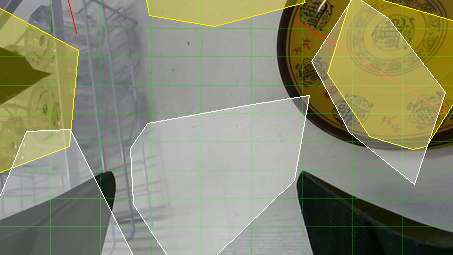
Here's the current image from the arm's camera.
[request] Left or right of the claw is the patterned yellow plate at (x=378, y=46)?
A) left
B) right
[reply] B
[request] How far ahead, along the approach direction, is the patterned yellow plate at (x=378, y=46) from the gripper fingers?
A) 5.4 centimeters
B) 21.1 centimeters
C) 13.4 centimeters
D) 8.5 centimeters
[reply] D
